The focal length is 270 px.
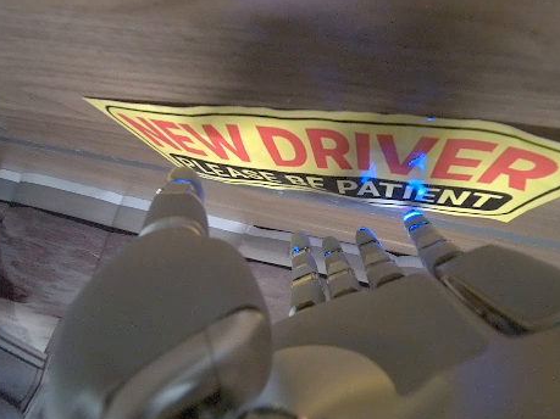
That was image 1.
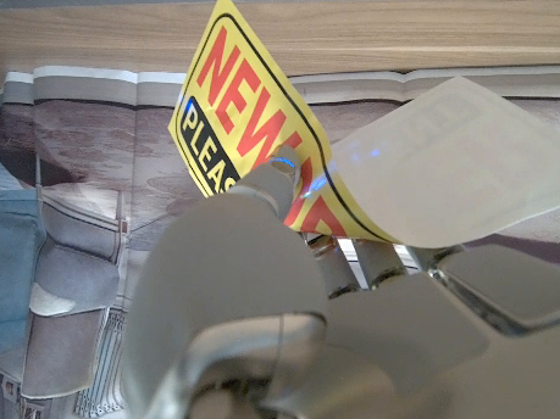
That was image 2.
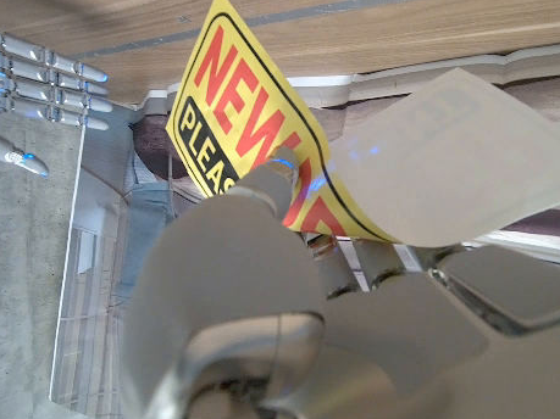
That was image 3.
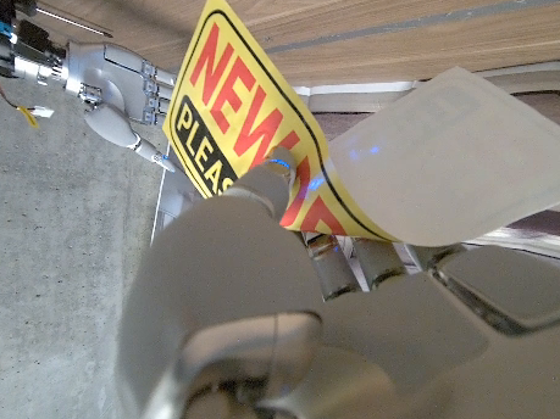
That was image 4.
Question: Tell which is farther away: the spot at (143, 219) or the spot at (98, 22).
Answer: The spot at (143, 219), I'd say.

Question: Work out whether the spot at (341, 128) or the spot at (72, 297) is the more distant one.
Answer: Looks like the spot at (72, 297).

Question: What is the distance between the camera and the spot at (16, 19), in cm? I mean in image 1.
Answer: Close to 12.9 centimetres.

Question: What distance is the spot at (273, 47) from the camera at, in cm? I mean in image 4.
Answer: 50.3 centimetres or so.

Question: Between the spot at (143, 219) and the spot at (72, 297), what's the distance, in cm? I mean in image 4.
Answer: Roughly 29.7 centimetres in a straight line.

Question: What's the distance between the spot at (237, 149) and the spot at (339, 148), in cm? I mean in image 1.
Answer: Close to 6.6 centimetres.

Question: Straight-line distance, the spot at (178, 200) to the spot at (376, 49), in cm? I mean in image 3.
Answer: approx 49.8 centimetres

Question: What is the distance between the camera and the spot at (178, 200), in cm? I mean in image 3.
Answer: 65.8 centimetres or so.

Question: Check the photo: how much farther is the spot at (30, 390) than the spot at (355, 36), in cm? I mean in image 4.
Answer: Just about 37.5 centimetres.

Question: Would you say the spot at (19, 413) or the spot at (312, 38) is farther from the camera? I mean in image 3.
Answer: The spot at (19, 413) is the farther one.

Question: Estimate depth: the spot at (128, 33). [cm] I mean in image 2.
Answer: The depth is 40.3 centimetres.

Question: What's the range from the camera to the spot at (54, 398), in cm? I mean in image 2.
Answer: I'd estimate 54.4 centimetres.

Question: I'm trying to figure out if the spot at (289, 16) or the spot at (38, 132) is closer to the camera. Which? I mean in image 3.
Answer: the spot at (289, 16)

